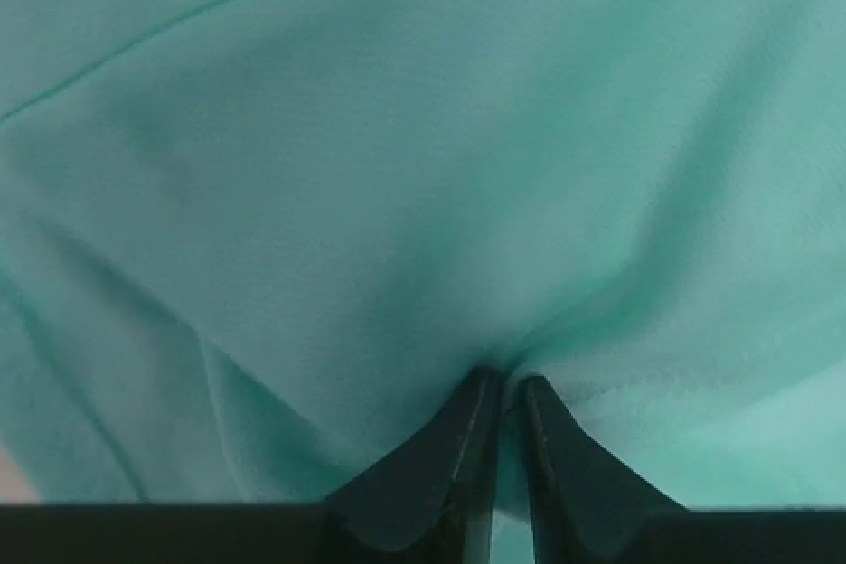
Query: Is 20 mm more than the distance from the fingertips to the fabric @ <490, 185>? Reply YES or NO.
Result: NO
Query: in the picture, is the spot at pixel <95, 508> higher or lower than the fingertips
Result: lower
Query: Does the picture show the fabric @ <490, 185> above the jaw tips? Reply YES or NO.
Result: YES
